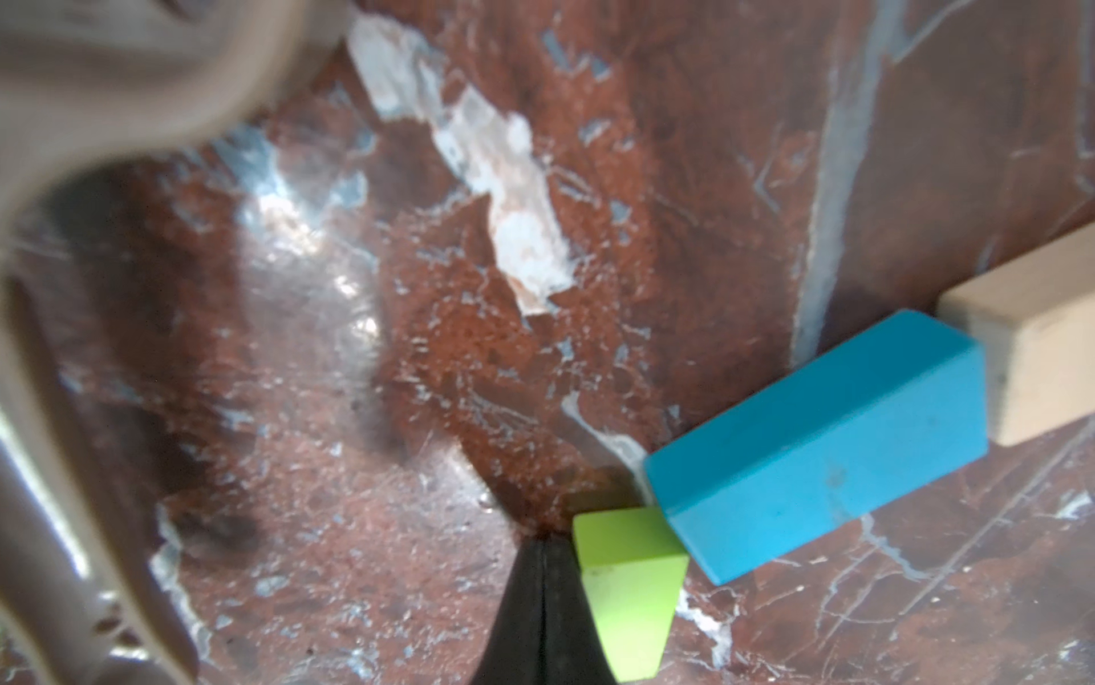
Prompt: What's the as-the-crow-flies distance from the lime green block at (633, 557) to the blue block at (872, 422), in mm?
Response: 52 mm

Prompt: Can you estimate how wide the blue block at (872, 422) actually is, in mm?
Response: 32 mm

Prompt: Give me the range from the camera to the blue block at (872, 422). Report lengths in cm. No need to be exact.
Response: 7 cm

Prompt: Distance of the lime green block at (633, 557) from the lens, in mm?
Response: 83 mm

